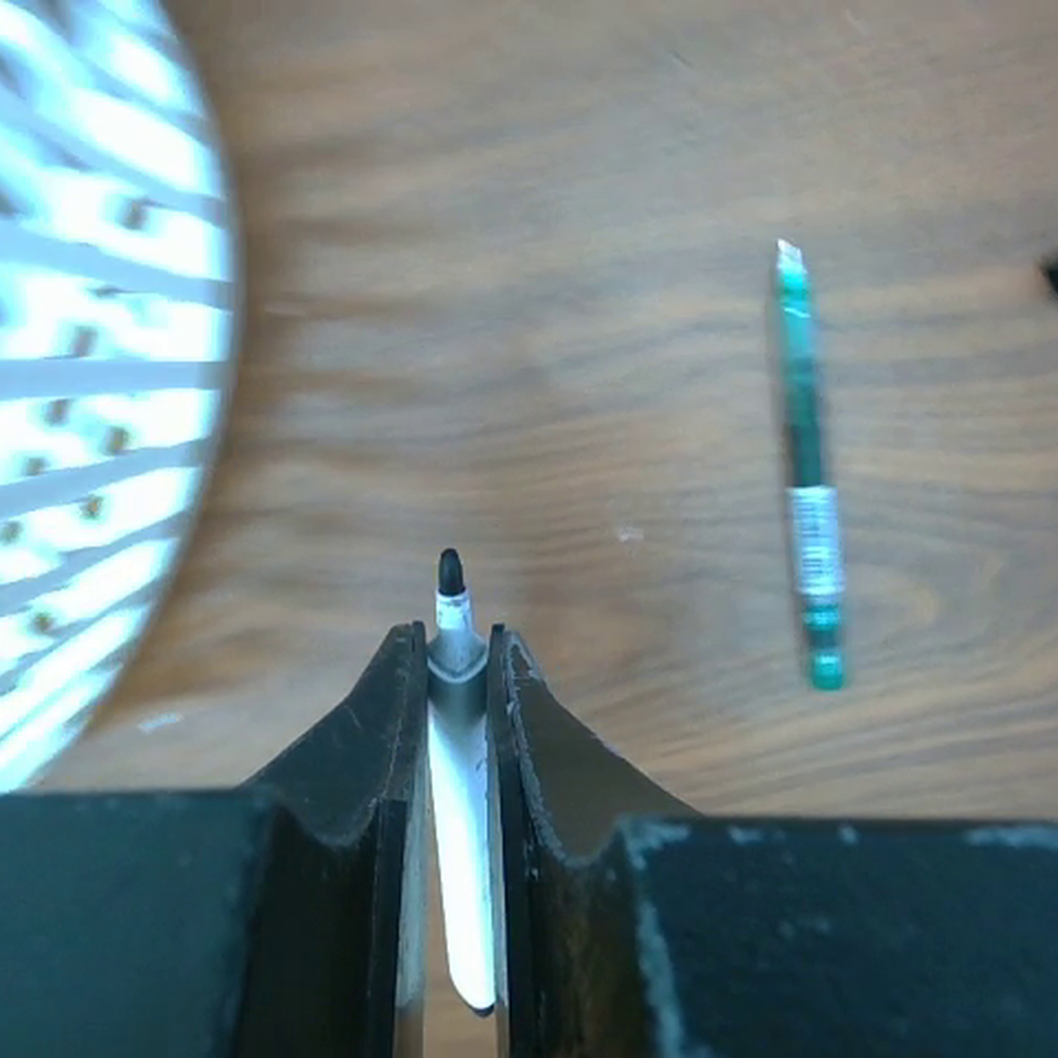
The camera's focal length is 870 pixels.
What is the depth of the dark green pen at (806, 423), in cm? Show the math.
Physical span ≈ 12.3 cm
Endpoints: (795, 247), (824, 689)
Apparent span = sqrt((824 - 795)^2 + (689 - 247)^2) = 443 px
Distance from the camera = focal length * physical span / apparent span = 870 * 12.3 / 443 = 24.2 cm
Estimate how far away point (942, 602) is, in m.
0.244
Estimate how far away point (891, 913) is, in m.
0.031
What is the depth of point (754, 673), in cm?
25.5
